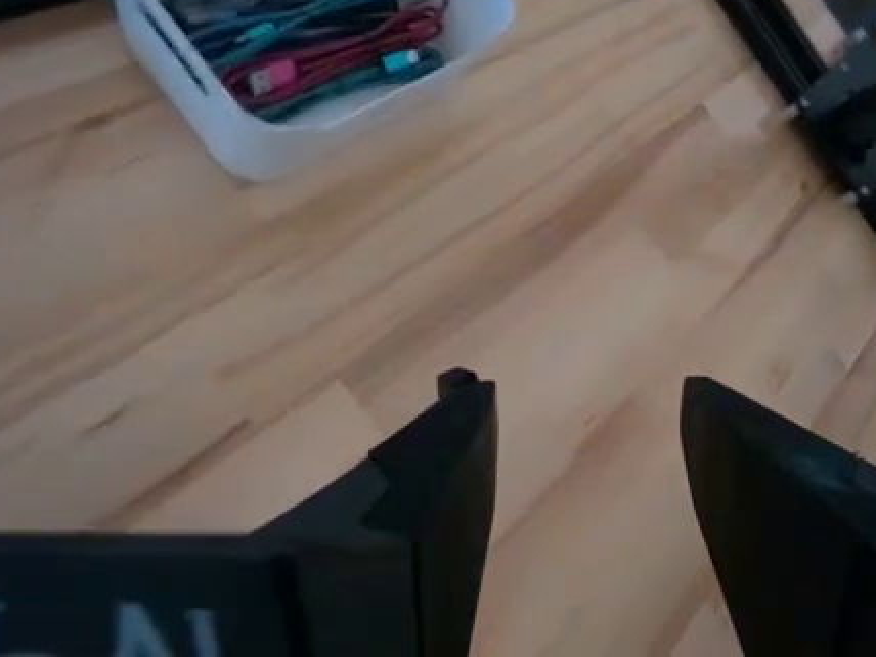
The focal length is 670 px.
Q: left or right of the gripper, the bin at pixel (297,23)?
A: left
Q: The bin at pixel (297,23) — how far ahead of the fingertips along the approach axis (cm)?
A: 32.0 cm
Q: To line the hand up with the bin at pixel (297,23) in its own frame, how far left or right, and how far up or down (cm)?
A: left by 15.1 cm; up by 7.3 cm
